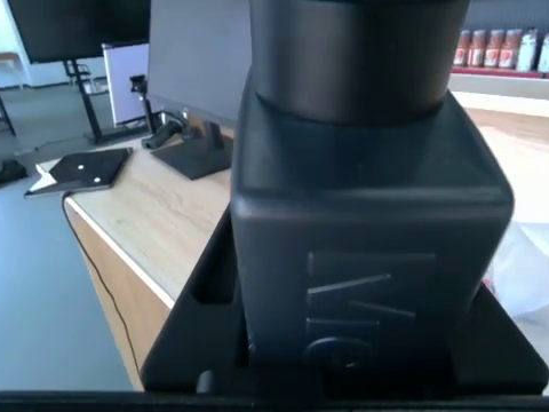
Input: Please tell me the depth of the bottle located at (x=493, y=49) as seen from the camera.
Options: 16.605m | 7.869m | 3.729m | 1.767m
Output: 1.767m
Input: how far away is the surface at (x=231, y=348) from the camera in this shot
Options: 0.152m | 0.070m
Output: 0.070m
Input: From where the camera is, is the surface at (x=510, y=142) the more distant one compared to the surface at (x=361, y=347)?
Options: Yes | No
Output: Yes
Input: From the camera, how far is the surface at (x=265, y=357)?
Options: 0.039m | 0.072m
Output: 0.072m
